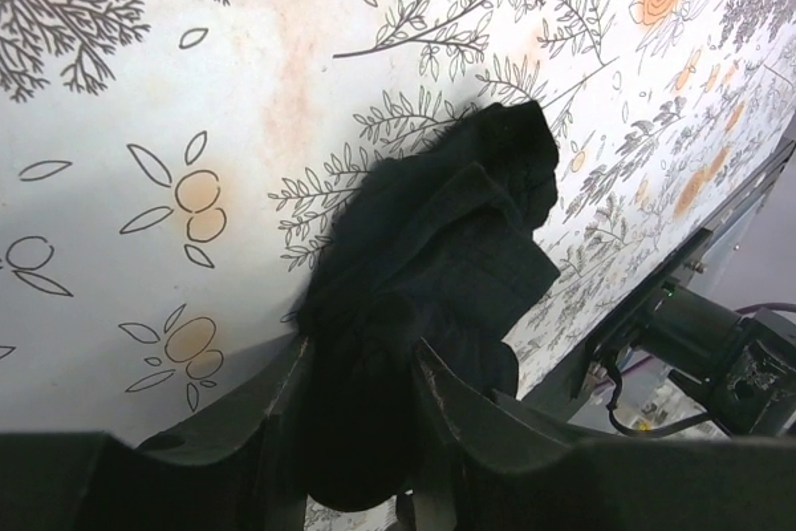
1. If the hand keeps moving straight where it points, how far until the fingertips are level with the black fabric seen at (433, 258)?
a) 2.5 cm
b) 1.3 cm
b) 1.3 cm
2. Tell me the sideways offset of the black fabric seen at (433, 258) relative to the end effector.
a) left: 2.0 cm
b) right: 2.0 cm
b) right: 2.0 cm
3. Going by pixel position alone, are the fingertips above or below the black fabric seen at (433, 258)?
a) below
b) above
a) below
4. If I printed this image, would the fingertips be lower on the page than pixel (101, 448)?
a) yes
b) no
b) no
